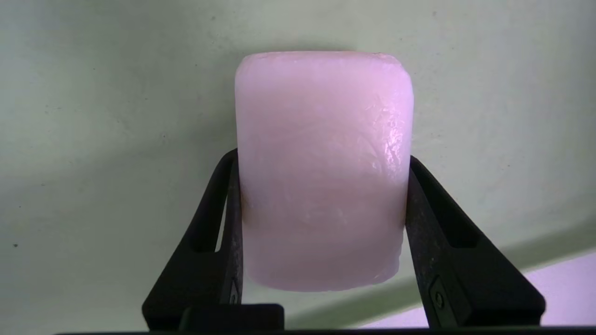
the pale soap bar width (real) (mm) = 64
direct distance the pale soap bar seen at (321,172)–the green tray seen at (92,116) (mm) = 101
range to the green tray (mm) = 127
the pale soap bar z distance from camera (mm) = 108
the pale soap bar max extent (mm) = 90
